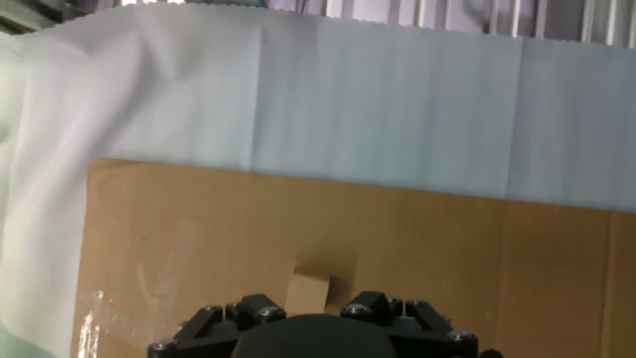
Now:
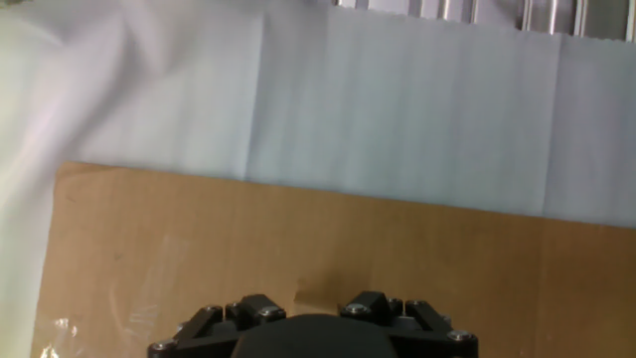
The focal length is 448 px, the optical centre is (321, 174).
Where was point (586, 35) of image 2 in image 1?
[546, 37]
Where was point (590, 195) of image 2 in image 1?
[548, 178]
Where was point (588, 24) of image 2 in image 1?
[548, 26]
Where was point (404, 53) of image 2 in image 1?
[385, 57]
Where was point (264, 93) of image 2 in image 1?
[264, 96]
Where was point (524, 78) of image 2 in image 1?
[490, 77]
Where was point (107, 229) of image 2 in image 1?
[134, 215]
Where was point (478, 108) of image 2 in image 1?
[450, 105]
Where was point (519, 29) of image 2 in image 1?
[486, 33]
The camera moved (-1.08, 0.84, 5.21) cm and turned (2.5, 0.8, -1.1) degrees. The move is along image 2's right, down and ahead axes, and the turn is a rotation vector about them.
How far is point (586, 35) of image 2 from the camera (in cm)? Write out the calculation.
In image 1: (546, 37)
Lens distortion: small
Corrected for the turn = (546, 37) rotated by (-2.5, -0.8, 1.1) degrees = (538, 63)
Shift in x = 538 - 586 = -48 px
Pixels from centre = 538 - 321 = 217 px
Depth = (focal length × move right - pixels from centre × move ahead) / shift = (448 × (-1.08) - 217 × 5.21) / (-48) = (-483.84 - 1130.57) / (-48) = -1614.41 / (-48) = 33.6 cm
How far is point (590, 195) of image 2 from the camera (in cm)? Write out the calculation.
In image 1: (548, 178)
Lens distortion: small
Corrected for the turn = (548, 178) rotated by (-2.5, -0.8, 1.1) degrees = (540, 202)
Shift in x = 540 - 590 = -50 px
Pixels from centre = 540 - 321 = 219 px
Depth = (focal length × move right - pixels from centre × move ahead) / shift = (448 × (-1.08) - 219 × 5.21) / (-50) = (-483.84 - 1140.99) / (-50) = -1624.83 / (-50) = 32.5 cm
